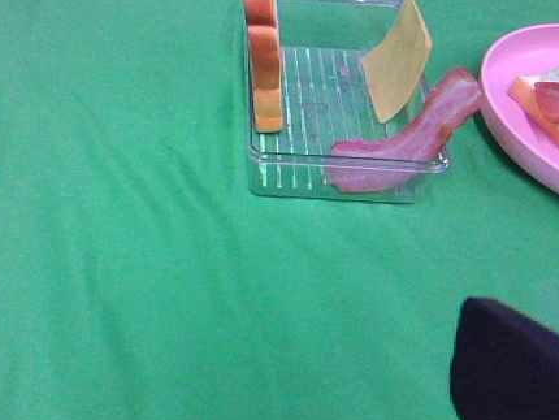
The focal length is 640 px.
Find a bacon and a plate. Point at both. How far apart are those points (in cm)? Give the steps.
Bacon: pixel (458, 96), depth ≈ 42.8 cm
Plate: pixel (536, 50), depth ≈ 56.4 cm
Gap across the image ≈ 13.5 cm
Depth gap = 56.4 − 42.8 = 13.6 cm
Distance = √(gap across the image² + depth gap²) = √(13.5² + 13.6²) = 19.2 cm
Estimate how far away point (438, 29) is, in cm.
60.4
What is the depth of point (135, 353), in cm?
38.1
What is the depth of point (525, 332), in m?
0.10
